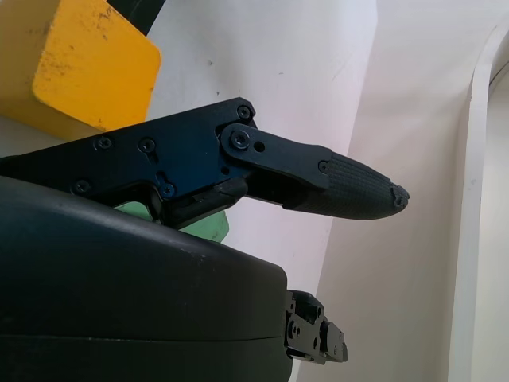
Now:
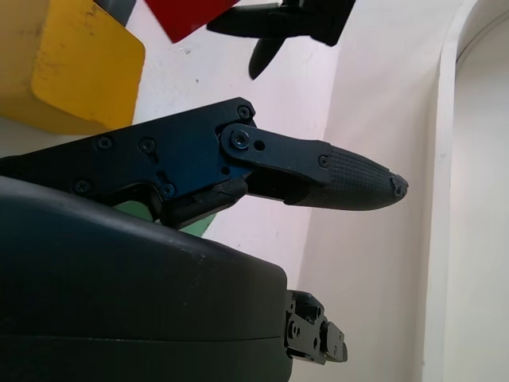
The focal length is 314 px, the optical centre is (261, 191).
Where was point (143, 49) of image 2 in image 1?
[158, 55]
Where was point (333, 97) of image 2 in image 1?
[358, 116]
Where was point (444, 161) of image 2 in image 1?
[475, 187]
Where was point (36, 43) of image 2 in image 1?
[42, 42]
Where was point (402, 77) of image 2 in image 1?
[431, 99]
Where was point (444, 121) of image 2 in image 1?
[476, 146]
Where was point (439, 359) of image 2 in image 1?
out of view
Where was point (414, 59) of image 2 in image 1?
[444, 81]
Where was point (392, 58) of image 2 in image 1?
[421, 79]
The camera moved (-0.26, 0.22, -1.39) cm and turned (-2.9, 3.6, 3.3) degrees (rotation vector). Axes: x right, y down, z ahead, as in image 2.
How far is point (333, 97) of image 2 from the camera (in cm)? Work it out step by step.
In image 1: (358, 116)
Lens distortion: small
Corrected for the turn = (358, 116) rotated by (2.9, -3.6, -3.3) degrees = (333, 95)
Parallax in y = 95 - 97 = -2 px, too small to triangulate
Depth by eye ≈ 84.2 cm
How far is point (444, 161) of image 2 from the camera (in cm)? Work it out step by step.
In image 1: (475, 187)
Lens distortion: small
Corrected for the turn = (475, 187) rotated by (2.9, -3.6, -3.3) degrees = (447, 160)
Parallax in x = 447 - 444 = 3 px, too small to triangulate
Depth by eye ≈ 60.7 cm
